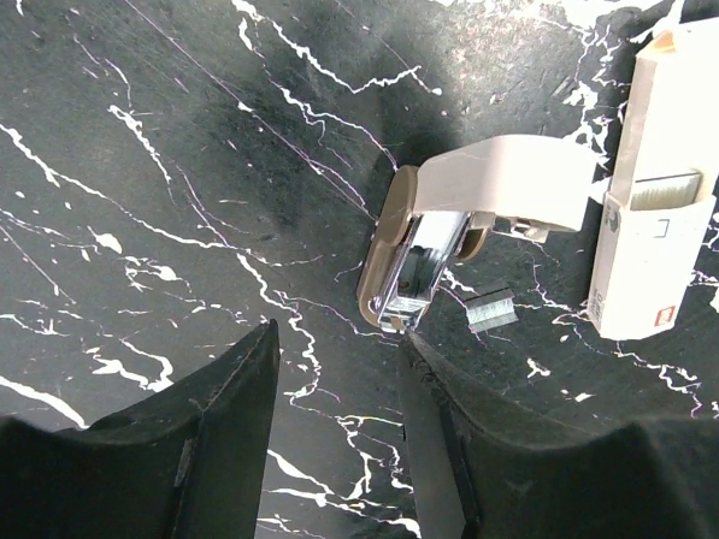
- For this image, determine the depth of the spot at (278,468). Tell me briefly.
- 24.1 cm or so.
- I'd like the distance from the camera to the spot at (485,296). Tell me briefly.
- The camera is 19.0 cm from the spot at (485,296).
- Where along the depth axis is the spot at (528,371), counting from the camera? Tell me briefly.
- Estimated at 21.6 cm.
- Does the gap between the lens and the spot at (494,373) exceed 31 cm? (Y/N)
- N.
